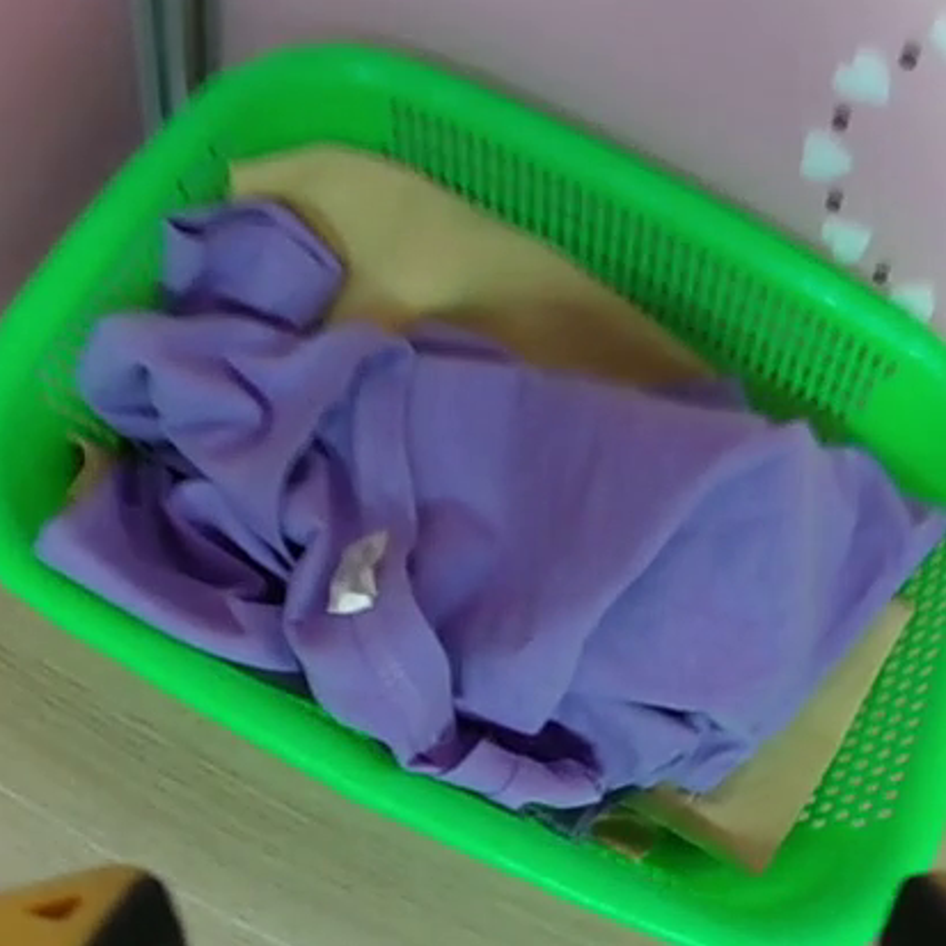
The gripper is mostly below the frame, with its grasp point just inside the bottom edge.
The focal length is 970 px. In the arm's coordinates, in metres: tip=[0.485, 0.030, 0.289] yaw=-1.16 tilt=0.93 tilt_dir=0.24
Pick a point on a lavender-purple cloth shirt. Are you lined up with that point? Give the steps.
Lavender-purple cloth shirt: pixel (624, 580)
Going straight down, the gripper lands at: (357, 882)
Gap right in the image ≈ 0.066 m
Gap up in the image ≈ 0.091 m
Image right, in the arm's axes = (cos(yaw), sin(yaw)) = (cos(-1.16), sin(-1.16)) = (0.399, -0.917)
Image up, in the arm's axes = (-sin(yaw), cos(yaw)) = (0.917, 0.399)
Move = gap right * image right + gap up * image up = 0.066 * (0.399, -0.917) + 0.091 * (0.917, 0.399) = (0.110, -0.024) m
Goal = tip + move = (0.485, 0.030) + (0.110, -0.024) = (0.595, 0.006) m
Distance to move = sqrt(0.110^2 + (-0.024)^2) = 0.113 m
Lined up (within 0.02 m)? 0.113 >= 0.02, so no
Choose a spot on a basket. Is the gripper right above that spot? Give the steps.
Basket: pixel (828, 353)
Going straight down, the gripper lands at: (357, 882)
Gap right in the image ≈ 0.180 m
Gap up in the image ≈ 0.211 m
Image right, in the arm's axes = (cos(yaw), sin(yaw)) = (cos(-1.16), sin(-1.16)) = (0.399, -0.917)
Image up, in the arm's axes = (-sin(yaw), cos(yaw)) = (0.917, 0.399)
Move = gap right * image right + gap up * image up = 0.180 * (0.399, -0.917) + 0.211 * (0.917, 0.399) = (0.265, -0.081) m
Goal = tip + move = (0.485, 0.030) + (0.265, -0.081) = (0.750, -0.051) m
Distance to move = sqrt(0.265^2 + (-0.081)^2) = 0.277 m
Lined up (within 0.02 m)? 0.277 >= 0.02, so no
